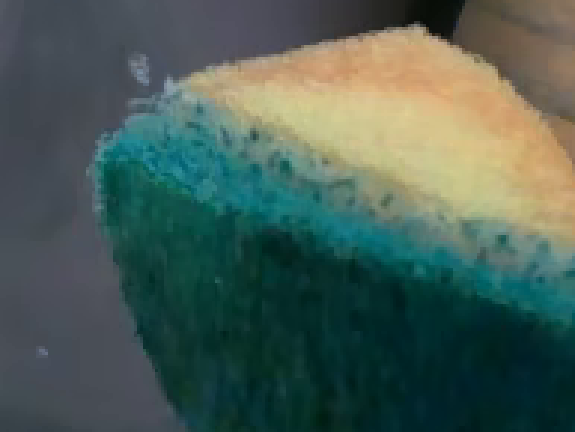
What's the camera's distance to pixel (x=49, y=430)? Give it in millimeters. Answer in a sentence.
Looking through the camera, pixel (x=49, y=430) is about 246 mm away.
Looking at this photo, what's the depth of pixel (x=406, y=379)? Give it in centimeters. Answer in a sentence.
Pixel (x=406, y=379) has a depth from the camera of 5.4 cm.
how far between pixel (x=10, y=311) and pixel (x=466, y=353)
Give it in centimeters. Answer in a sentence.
Pixel (x=10, y=311) and pixel (x=466, y=353) are 20.7 cm apart.
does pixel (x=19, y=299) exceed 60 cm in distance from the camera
nope
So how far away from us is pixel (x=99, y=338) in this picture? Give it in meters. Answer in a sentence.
From the viewpoint of this photo, pixel (x=99, y=338) is 0.244 m away.
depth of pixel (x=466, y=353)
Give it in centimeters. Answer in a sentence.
The distance between the lens and pixel (x=466, y=353) is 5.3 cm.
